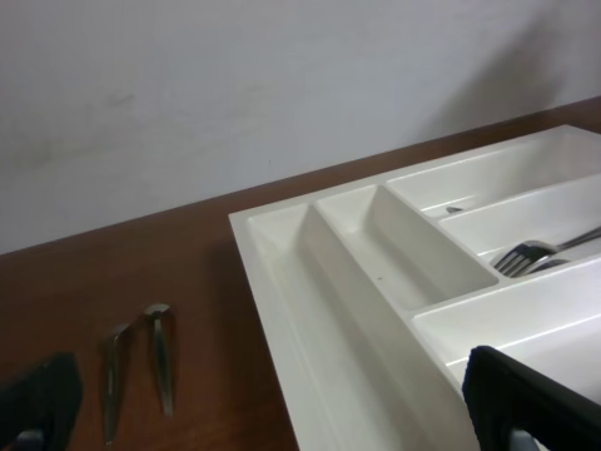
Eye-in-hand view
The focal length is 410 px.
- range to the spot at (555,222): 416 mm
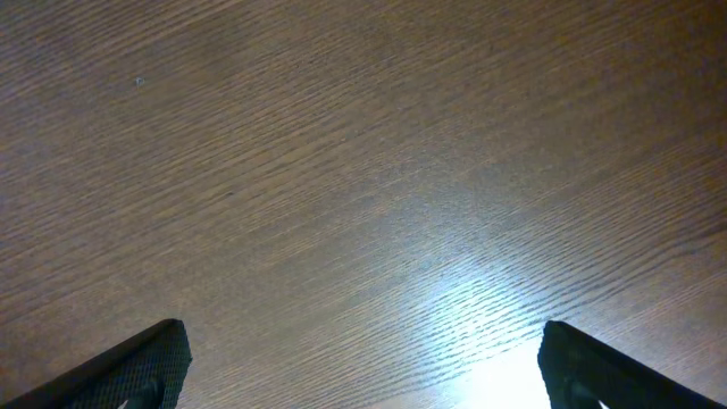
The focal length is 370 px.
- range to the spot at (339,173): 222 mm
